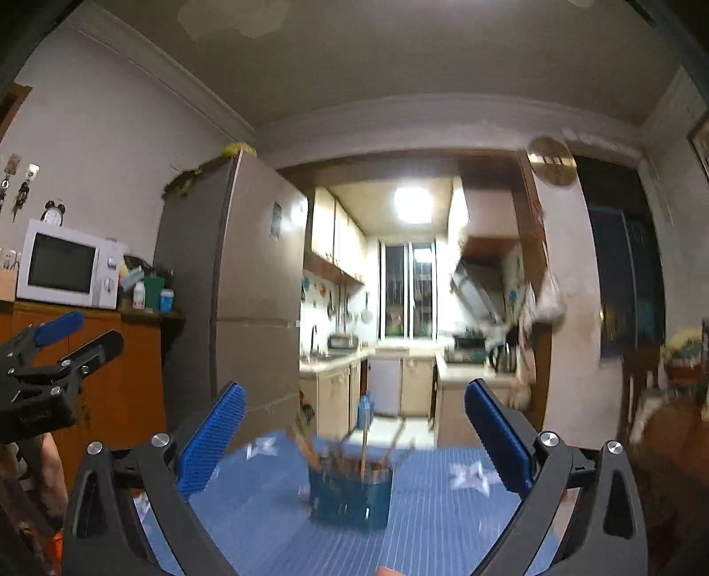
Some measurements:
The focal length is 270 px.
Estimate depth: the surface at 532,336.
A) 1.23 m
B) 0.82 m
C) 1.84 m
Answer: A) 1.23 m
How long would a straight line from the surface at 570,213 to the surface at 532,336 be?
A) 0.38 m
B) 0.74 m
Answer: B) 0.74 m
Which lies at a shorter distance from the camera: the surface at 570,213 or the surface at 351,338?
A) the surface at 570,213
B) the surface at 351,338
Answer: A) the surface at 570,213
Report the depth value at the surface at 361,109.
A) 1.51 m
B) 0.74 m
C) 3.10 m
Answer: A) 1.51 m
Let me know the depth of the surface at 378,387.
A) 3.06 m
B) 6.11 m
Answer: A) 3.06 m
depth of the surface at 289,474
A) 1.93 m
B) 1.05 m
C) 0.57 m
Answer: C) 0.57 m
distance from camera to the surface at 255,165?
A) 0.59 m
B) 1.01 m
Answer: B) 1.01 m
